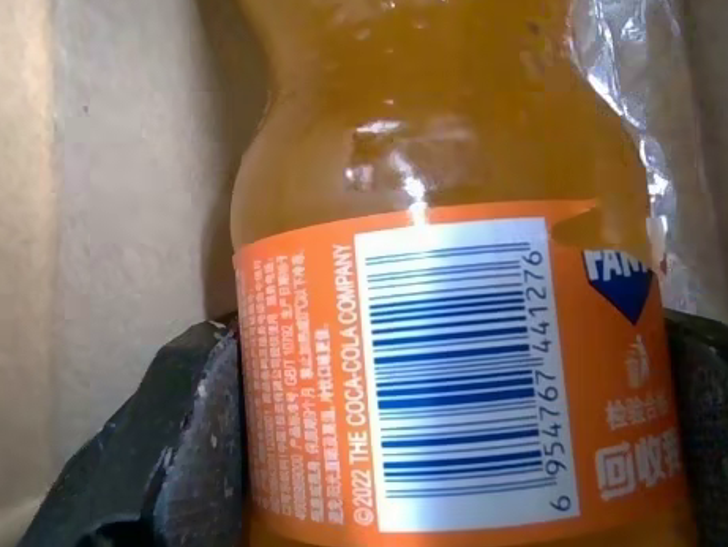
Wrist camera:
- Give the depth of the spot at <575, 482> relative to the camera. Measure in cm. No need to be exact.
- Estimated at 7 cm.
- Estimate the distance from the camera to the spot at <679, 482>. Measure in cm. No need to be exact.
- About 8 cm from the camera.
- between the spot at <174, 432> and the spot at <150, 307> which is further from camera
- Looks like the spot at <150, 307>.
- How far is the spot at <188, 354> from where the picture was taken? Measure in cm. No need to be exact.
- Approximately 8 cm.
